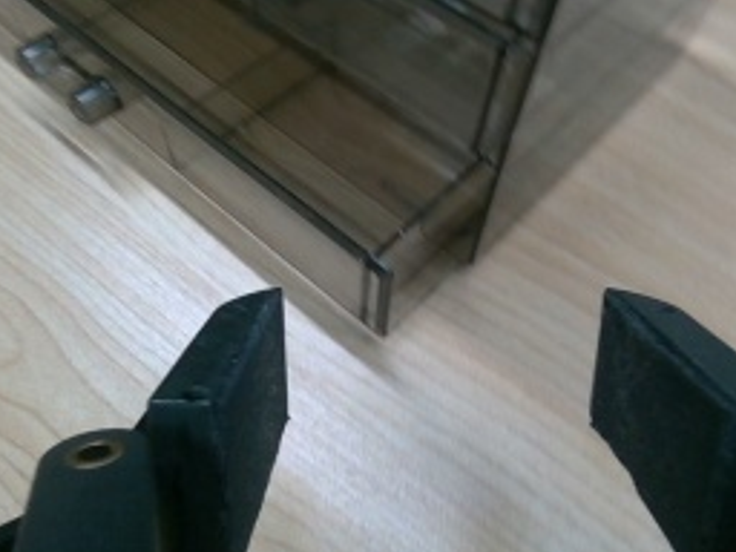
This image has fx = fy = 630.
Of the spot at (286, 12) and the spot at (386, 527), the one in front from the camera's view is the spot at (386, 527).
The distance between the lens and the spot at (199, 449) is 68mm.
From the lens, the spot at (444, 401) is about 152mm away.
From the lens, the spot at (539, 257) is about 175mm away.
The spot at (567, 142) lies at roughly 169mm from the camera.
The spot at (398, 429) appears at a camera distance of 148mm.
